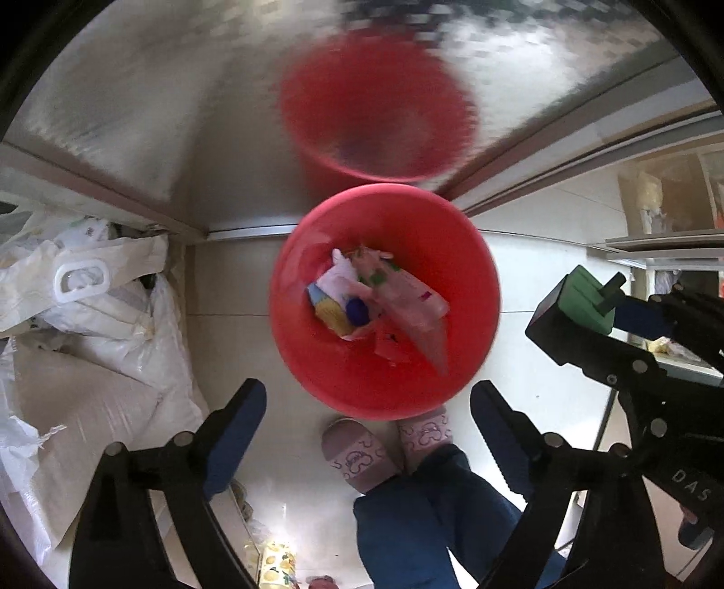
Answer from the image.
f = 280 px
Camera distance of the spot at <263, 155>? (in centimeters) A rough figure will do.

16 centimeters.

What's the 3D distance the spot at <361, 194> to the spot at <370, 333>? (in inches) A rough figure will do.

8 inches.

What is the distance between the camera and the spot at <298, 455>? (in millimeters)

479 millimeters.

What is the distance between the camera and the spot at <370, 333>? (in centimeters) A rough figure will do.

40 centimeters.

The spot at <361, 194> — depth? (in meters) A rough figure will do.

0.23 meters.

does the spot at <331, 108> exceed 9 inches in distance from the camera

No.

